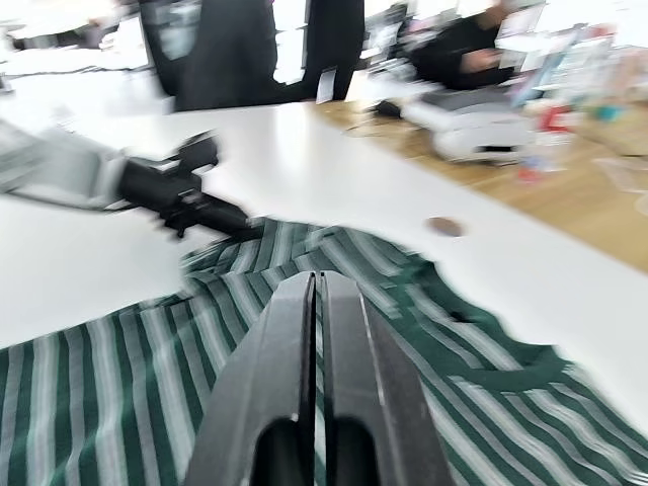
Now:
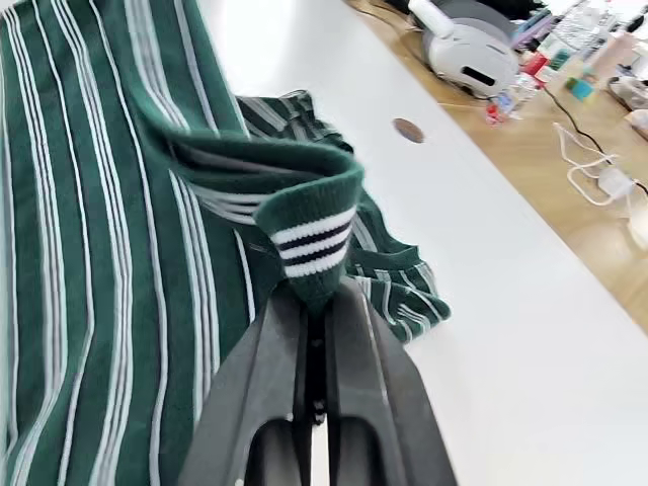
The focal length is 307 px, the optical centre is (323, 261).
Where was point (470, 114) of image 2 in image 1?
[501, 185]
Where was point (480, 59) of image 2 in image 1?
[489, 135]
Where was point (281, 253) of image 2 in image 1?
moved
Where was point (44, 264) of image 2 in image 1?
out of view
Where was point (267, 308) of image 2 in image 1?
on the gripper
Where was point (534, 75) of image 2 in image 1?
[550, 126]
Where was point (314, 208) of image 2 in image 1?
moved
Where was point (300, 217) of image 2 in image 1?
moved
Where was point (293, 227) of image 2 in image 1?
moved
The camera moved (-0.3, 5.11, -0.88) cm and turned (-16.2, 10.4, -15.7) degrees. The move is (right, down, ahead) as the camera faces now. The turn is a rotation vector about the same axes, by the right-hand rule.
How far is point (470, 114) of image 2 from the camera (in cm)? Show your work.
In image 1: (501, 185)
Lens distortion: small
Corrected for the turn = (501, 185) rotated by (16.2, -10.4, 15.7) degrees = (470, 143)
Disparity in y = 143 - 114 = 29 px
Pixels from centre = 143 - 261 = -118 px
Depth = (focal length · move down - pixels from centre · move ahead) / disparity = (307 · 5.11 - (-118) · (-0.88)) / 29 = (1568.77 - 103.84) / 29 = 1464.93 / 29 = 50.5 cm
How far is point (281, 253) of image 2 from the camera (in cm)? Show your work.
In image 1: it moved, so can't triangulate
Depth by eye ≈ 6.8 cm
